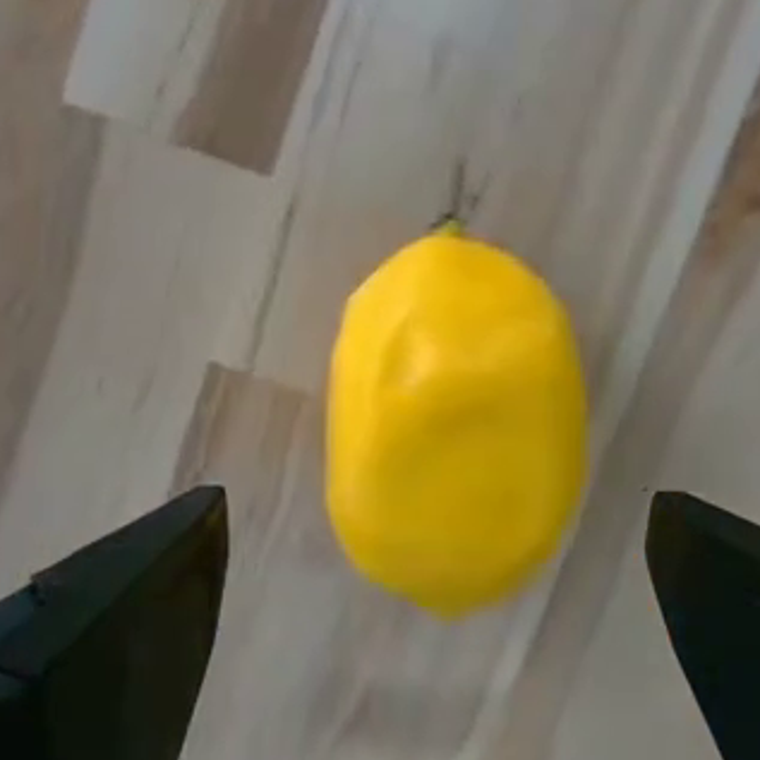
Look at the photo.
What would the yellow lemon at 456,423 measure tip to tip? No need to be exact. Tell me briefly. About 79 millimetres.
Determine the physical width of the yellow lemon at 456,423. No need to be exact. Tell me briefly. About 44 millimetres, judging by the image.
